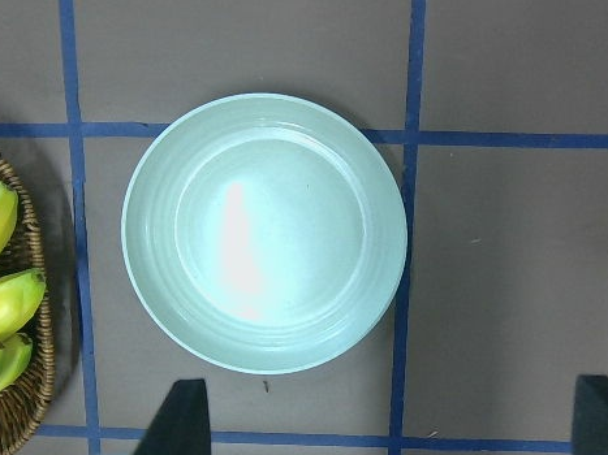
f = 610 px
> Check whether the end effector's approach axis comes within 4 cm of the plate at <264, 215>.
no
